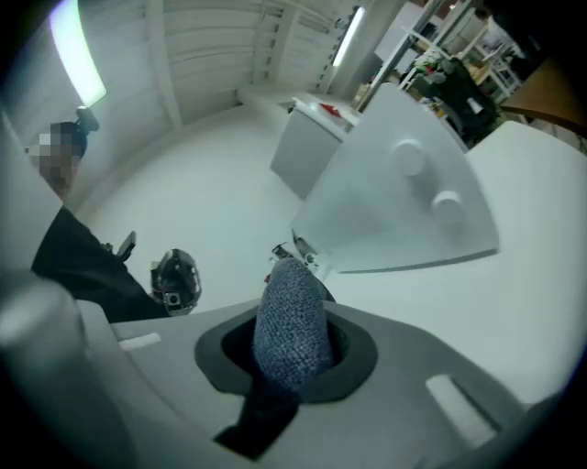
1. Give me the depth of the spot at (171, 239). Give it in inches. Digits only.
30.7
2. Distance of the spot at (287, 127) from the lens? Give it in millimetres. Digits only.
730
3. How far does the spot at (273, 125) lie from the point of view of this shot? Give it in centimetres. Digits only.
134.8
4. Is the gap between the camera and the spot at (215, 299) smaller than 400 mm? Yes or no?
no
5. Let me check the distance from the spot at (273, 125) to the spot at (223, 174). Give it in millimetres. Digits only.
883
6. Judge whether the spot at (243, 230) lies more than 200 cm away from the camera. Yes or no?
no
